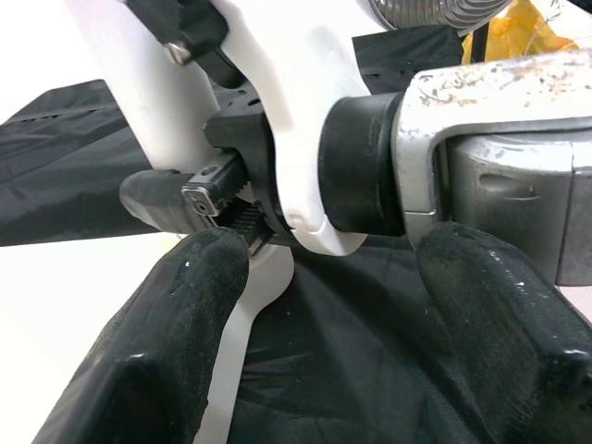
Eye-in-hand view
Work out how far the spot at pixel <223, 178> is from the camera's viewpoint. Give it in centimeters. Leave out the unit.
11.3
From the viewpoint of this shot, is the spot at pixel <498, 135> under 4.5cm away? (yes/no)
no
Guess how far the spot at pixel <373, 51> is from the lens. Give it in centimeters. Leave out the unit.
43.8
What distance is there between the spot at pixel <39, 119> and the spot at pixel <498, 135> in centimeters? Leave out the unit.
57.9
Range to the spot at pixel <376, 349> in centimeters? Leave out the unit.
18.1
